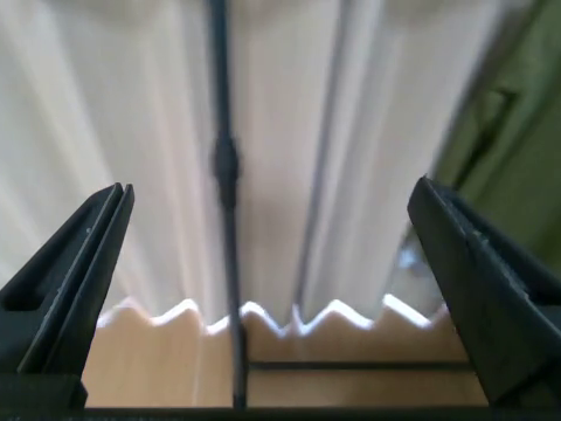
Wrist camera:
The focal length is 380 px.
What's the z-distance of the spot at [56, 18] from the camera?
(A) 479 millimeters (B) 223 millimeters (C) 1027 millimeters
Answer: A
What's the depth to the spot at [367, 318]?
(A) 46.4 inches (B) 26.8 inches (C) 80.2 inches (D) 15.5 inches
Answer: A
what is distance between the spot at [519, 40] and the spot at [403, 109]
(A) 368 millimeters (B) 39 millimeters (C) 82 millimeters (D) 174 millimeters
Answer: D
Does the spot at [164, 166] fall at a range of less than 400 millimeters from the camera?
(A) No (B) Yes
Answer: A
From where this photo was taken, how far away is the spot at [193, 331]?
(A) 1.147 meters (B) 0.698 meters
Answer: A
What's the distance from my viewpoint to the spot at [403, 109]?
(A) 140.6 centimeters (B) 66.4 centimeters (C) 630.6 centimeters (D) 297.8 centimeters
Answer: B
